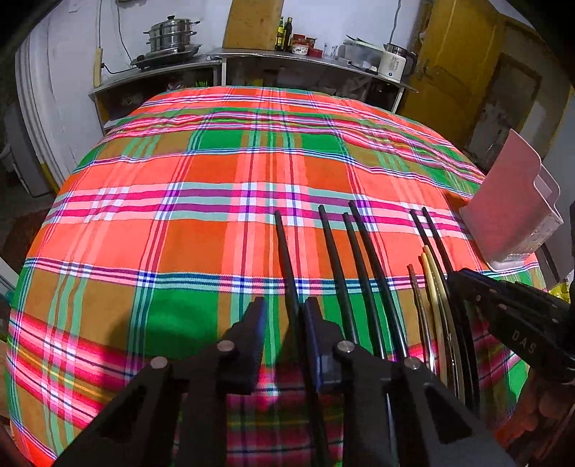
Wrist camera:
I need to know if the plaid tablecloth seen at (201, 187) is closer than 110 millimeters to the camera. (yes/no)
No.
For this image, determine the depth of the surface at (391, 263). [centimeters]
I'd estimate 15.4 centimeters.
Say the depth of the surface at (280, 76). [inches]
Close to 42.6 inches.
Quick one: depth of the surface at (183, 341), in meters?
Close to 0.105 meters.
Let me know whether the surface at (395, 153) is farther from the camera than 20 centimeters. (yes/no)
Yes.
